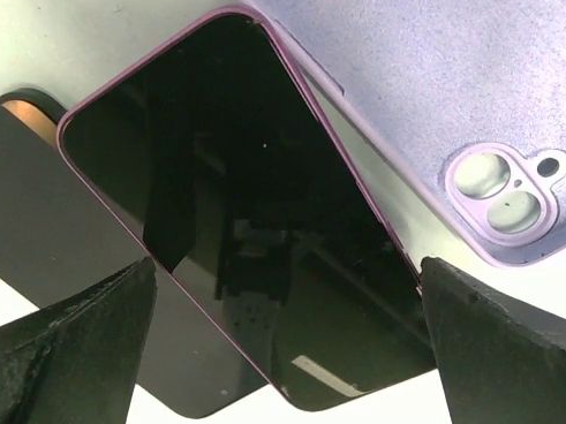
- Exercise: find the lateral displacement from the fingertips to the lilac case at pixel (507,47). (Unit: metres) Digits only. Count right as positive.
= 0.061
- Would a 0.02 m advance of the TCP along its approach vector fall short of the lilac case at pixel (507,47)? (Y/N)
= Y
